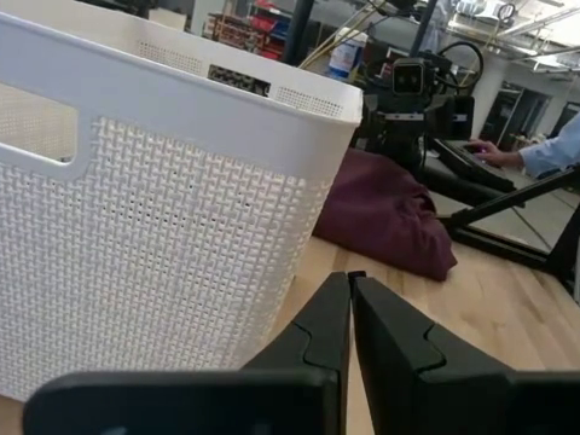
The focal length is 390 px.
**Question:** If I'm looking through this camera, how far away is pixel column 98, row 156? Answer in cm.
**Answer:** 16.3cm

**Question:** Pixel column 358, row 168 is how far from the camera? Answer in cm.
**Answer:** 53.5cm

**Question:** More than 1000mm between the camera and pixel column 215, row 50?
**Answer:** Nope

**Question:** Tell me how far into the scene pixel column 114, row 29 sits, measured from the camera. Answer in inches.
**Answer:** 17.7in

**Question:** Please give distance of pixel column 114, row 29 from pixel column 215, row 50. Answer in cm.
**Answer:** 11.2cm

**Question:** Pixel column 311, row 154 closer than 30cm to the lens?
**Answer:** Yep

